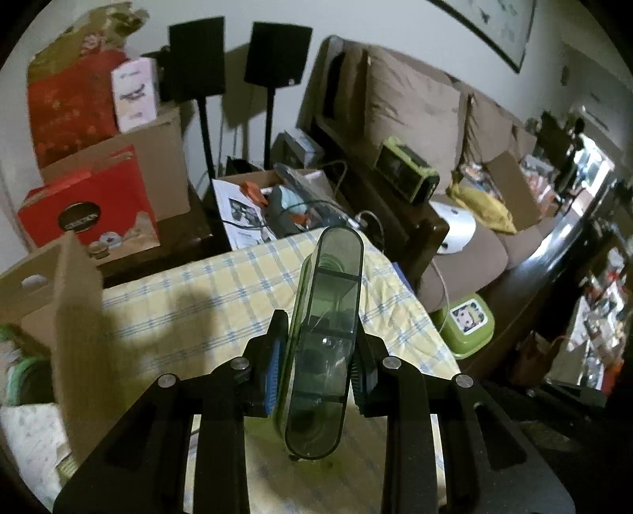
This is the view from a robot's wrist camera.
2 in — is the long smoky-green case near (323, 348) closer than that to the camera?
Nope.
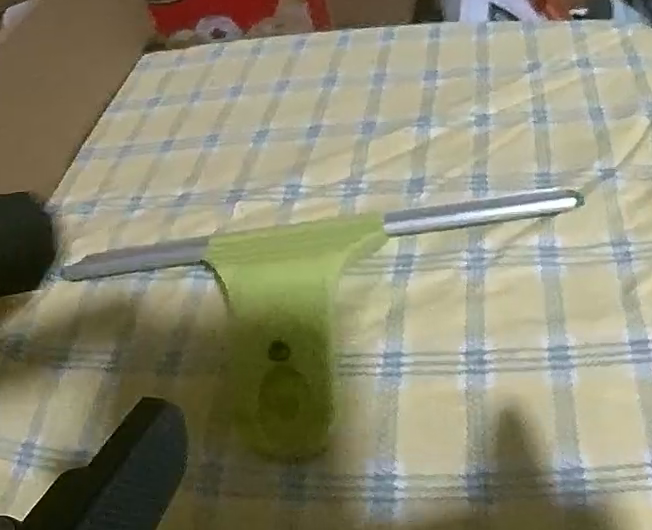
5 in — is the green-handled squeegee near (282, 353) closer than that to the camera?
Nope.
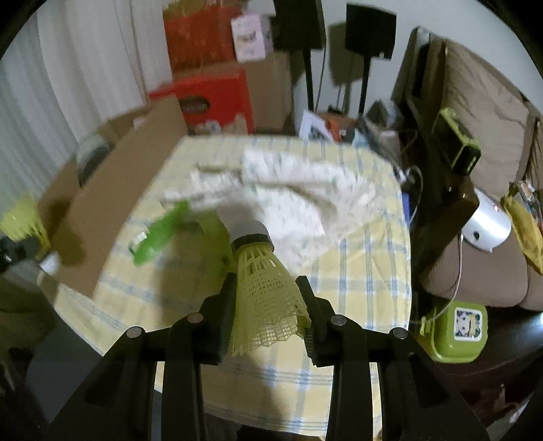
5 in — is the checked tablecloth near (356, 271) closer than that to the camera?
Nope.
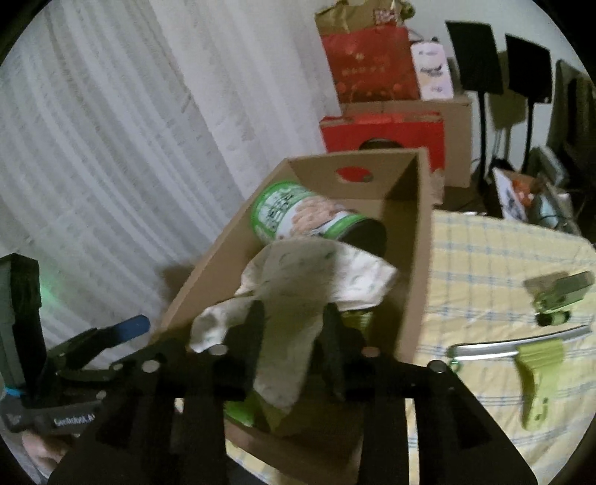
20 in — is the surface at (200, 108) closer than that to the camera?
Yep.
